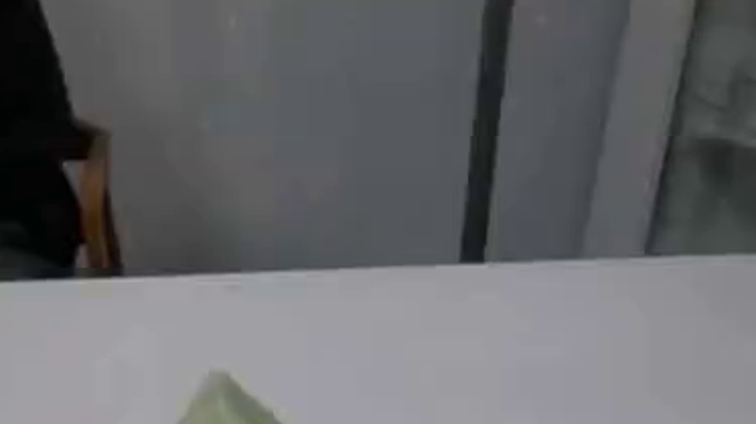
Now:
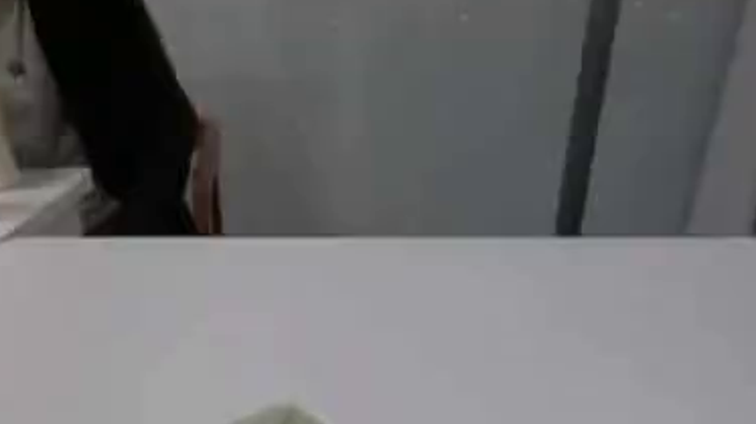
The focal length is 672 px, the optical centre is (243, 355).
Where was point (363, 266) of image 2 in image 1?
[281, 311]
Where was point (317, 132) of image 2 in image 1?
[214, 138]
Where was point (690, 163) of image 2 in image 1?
[584, 160]
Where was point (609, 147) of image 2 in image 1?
[507, 145]
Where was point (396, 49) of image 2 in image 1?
[291, 49]
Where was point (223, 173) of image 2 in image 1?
[117, 184]
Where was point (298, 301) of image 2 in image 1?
[204, 366]
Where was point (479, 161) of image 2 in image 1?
[382, 163]
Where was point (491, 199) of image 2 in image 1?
[396, 202]
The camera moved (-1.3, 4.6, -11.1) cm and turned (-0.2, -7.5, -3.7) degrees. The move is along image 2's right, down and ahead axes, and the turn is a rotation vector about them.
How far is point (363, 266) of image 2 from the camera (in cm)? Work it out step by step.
Same point in image 1: (281, 311)
Lens distortion: small
Without the rotation = (281, 311) rotated by (0.2, 7.5, 3.7) degrees = (373, 313)
Disparity in y = 313 - 266 = 47 px
Pixels from centre = 313 - 355 = -42 px
Depth = (focal length * move down - pixels from centre * move ahead) / disparity = (672 * 4.6 - (-42) * (-11.1)) / 47 = (3091.2 - 466.2) / 47 = 2625 / 47 = 55.9 cm
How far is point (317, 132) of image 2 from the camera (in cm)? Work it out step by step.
Same point in image 1: (214, 138)
Lens distortion: small
Without the rotation = (214, 138) rotated by (0.2, 7.5, 3.7) degrees = (316, 136)
Disparity in y = 136 - 132 = 4 px, too small to triangulate
Depth by eye: about 180.3 cm
